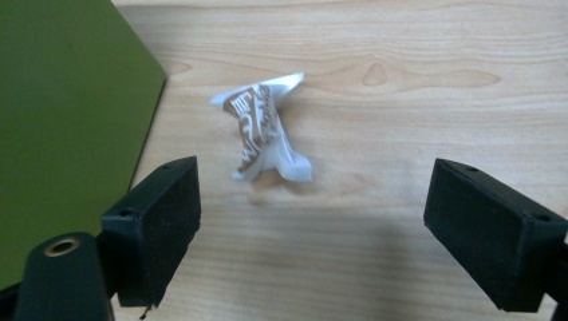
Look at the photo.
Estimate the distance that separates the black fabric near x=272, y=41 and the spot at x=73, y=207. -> Can't see any black fabric
